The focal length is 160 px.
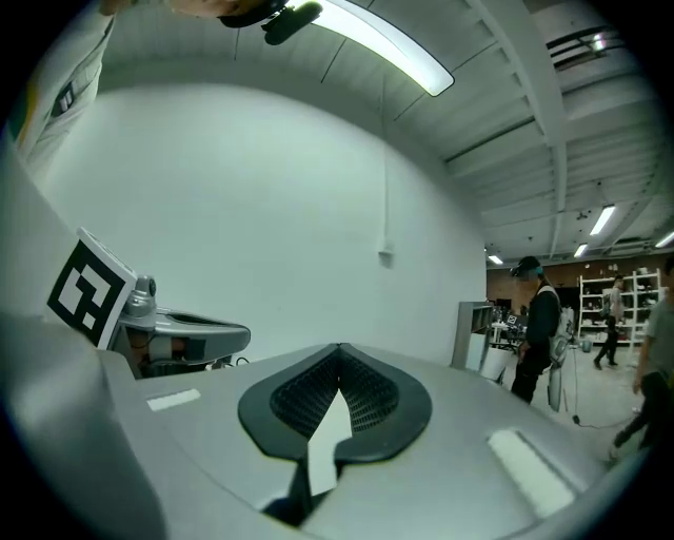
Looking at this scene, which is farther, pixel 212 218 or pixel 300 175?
pixel 300 175

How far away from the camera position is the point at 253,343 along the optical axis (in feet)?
1.851

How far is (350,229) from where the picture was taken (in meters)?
0.805

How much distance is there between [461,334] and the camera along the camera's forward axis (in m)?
1.195

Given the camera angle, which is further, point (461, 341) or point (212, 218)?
point (461, 341)

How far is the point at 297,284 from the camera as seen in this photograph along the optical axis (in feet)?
2.187

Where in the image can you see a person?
(539, 327)

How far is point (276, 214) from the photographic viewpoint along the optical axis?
25.35 inches

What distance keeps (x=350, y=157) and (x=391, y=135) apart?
60.3cm

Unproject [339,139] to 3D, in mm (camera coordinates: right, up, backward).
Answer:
(-1, 779, -823)

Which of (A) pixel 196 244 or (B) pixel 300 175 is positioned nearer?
(A) pixel 196 244

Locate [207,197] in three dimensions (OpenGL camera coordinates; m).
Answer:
(-0.543, 0.284, -0.513)

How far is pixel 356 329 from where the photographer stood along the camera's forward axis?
77.9cm

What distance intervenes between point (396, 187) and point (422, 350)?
1.196 m

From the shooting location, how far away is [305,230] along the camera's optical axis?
700 mm

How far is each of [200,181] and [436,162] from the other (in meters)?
1.995

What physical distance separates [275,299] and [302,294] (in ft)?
0.386

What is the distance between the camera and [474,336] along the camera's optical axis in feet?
3.653
